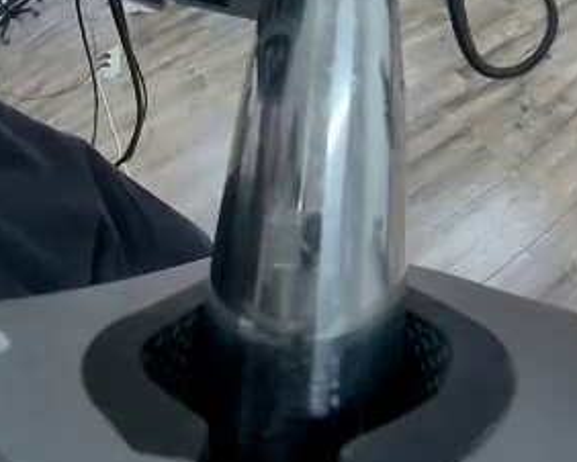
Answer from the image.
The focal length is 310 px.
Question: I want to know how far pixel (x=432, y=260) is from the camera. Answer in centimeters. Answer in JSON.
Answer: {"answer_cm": 80.1}

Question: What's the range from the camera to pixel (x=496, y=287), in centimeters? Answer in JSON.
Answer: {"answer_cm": 74.6}

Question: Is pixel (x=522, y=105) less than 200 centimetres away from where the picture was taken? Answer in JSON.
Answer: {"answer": true}

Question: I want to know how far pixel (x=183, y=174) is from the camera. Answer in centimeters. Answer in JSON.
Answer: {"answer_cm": 105.8}

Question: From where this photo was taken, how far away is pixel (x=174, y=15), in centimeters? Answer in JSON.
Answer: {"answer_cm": 131.6}

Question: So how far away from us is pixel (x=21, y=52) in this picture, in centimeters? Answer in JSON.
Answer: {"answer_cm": 174.9}

